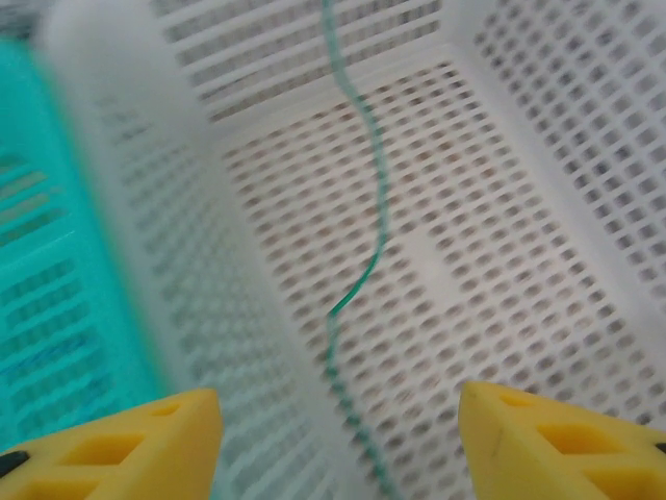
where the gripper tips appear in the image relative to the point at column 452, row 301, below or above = below
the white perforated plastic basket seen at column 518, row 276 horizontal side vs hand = right
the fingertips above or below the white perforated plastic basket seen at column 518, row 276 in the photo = below
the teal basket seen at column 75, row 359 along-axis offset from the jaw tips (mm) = 111
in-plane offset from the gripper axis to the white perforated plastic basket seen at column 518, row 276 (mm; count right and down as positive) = 109, 45
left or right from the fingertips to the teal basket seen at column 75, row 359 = left
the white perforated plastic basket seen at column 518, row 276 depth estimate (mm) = 241
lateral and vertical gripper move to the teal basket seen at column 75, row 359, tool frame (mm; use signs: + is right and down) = -147, 81
